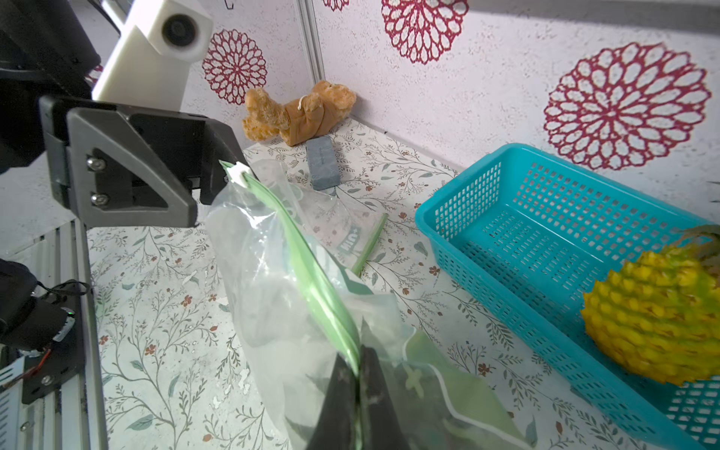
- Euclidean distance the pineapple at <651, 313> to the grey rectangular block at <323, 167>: 21 inches
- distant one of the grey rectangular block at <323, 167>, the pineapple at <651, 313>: the grey rectangular block
